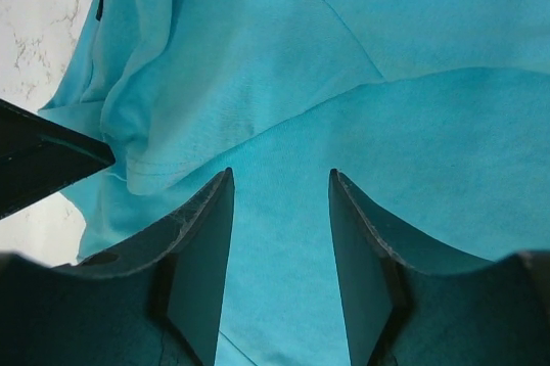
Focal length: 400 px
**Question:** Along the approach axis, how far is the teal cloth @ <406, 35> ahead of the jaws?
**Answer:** 5.7 cm

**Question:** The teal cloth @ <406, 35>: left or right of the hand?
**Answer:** right

